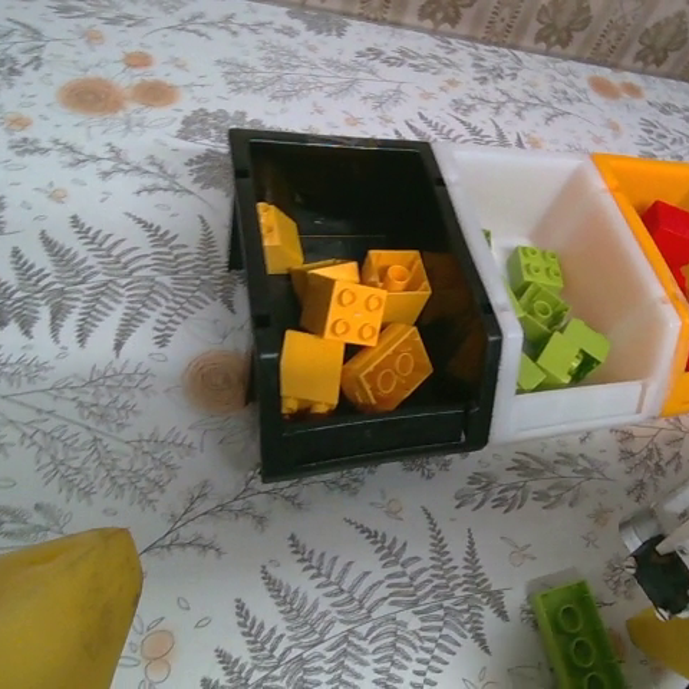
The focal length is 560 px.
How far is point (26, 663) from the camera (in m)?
0.07
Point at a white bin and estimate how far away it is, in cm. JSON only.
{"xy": [541, 200], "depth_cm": 39.9}
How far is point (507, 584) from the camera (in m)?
0.30
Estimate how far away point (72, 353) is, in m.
0.29
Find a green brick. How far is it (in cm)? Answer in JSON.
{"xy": [533, 376], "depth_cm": 33.0}
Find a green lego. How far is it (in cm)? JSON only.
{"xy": [577, 645], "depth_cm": 28.1}
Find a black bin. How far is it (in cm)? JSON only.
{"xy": [358, 194], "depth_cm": 35.0}
